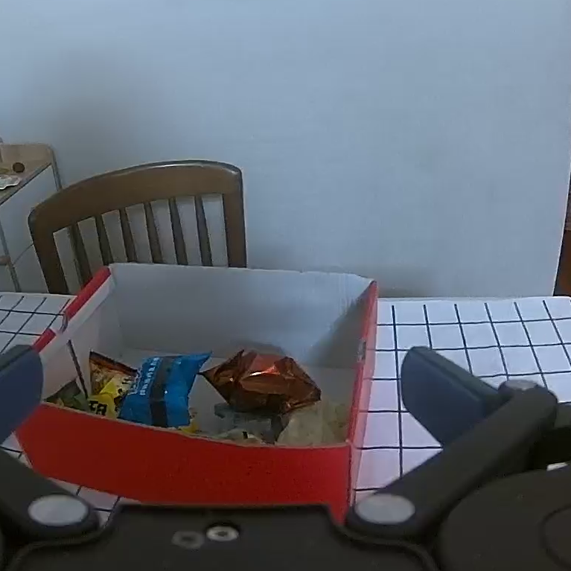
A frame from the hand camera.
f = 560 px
<question>Is the dark snack located at column 254, row 382's width under 9 cm? Answer yes or no.</question>
<answer>yes</answer>
<question>which is nearer, the red box or the blue packet</question>
<answer>the blue packet</answer>
<question>Quick one: depth of the dark snack located at column 254, row 382? Give it in centimeters.</question>
<answer>41.6 cm</answer>
